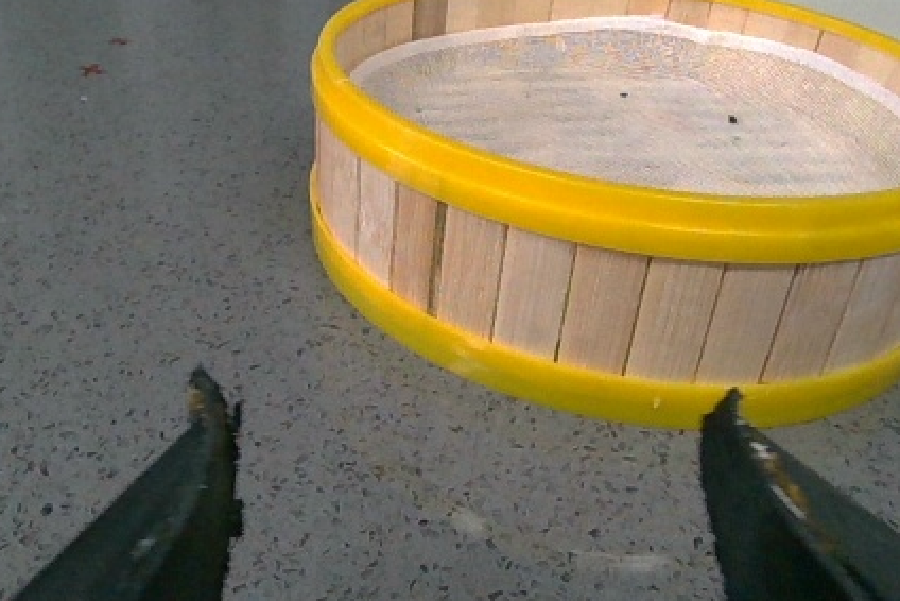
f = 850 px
right of the claw: the steamer basket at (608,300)? (yes/no)
Answer: Yes
What is the remaining forward travel for the fingers to reach the steamer basket? Roughly is fine.
Answer: 4 in
